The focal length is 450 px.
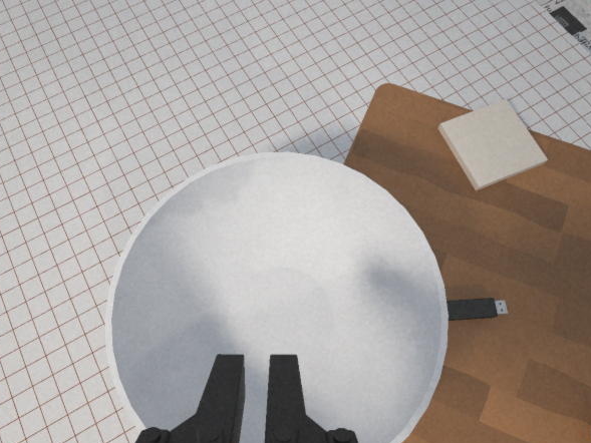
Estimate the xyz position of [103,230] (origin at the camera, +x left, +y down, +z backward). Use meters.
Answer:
(0.122, 0.005, -0.281)

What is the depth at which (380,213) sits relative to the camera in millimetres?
233

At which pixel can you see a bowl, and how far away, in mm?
(280, 292), 263 mm

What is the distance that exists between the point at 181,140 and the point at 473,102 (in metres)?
0.204

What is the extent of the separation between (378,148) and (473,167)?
0.200ft

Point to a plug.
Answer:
(476, 309)

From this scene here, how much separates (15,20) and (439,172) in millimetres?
337

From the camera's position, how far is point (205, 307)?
0.257 meters

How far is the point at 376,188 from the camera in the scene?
223mm

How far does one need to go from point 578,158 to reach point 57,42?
1.243 ft

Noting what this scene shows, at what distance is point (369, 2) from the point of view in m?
0.342

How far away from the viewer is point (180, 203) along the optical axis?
0.757 feet

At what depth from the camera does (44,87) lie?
0.318m

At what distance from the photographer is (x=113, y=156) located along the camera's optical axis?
29.9 centimetres

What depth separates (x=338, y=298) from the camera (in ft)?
0.854

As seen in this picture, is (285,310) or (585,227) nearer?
(285,310)

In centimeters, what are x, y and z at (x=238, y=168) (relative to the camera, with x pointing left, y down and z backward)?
(3.0, -2.8, -23.3)

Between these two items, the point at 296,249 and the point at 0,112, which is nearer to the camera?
the point at 296,249

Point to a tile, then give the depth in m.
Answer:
[492,144], 0.293 m
